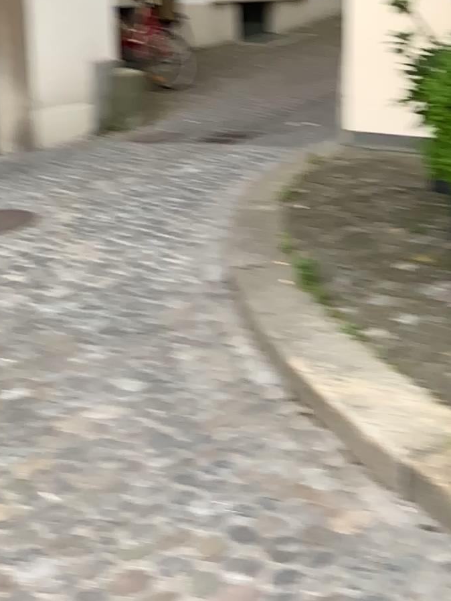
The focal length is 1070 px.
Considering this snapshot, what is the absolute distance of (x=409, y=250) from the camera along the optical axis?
4.86 metres

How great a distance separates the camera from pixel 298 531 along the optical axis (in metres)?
2.90

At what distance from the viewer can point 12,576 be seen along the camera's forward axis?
2.72 meters

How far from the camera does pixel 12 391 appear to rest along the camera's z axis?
383cm

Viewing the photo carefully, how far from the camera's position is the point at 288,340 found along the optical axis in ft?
13.3

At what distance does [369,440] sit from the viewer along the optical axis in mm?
3303

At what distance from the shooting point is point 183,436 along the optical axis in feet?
11.4

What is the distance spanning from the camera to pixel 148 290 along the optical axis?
491 cm

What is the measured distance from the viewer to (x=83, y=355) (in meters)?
4.15
